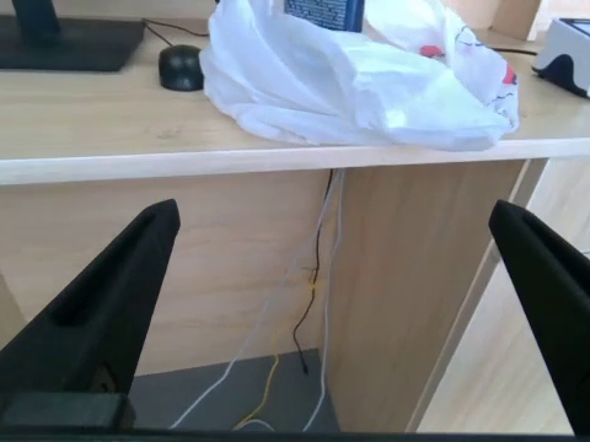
Estimate how far from the lens the black mouse at (178, 68) is. Measure in m. -> Its depth is about 0.404 m.
How much extra distance from the camera does the surface at (328, 182) have compared with the surface at (401, 23) (m)? -> It's 0.428 m deeper.
How much distance lies between the black mouse at (178, 68) and the surface at (51, 220), point to point (m)? -> 0.582 m
Depth to the surface at (35, 232), please. Measure in m. -> Depth: 0.831 m.
What's the camera's distance to the surface at (434, 100) (m)? -> About 0.234 m.
Find the depth of the surface at (97, 177). Measure in m. -> Roughly 0.291 m from the viewpoint.
Calculate the distance from the surface at (97, 177) to the surface at (401, 23). Measure in m. -> Best guess: 0.367 m.
